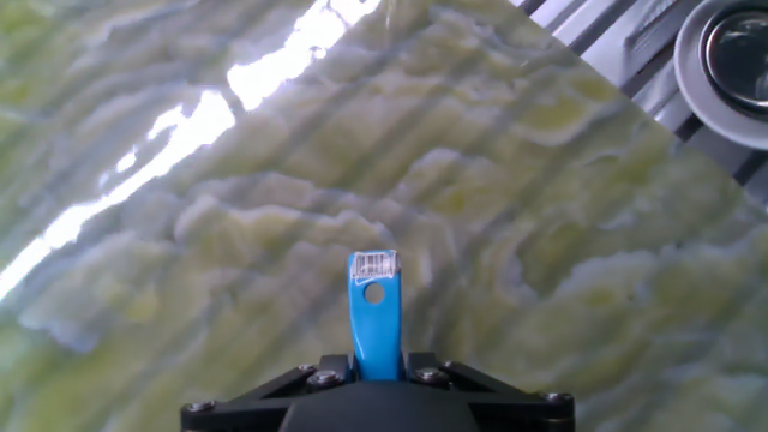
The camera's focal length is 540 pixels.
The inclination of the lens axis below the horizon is 77 degrees.
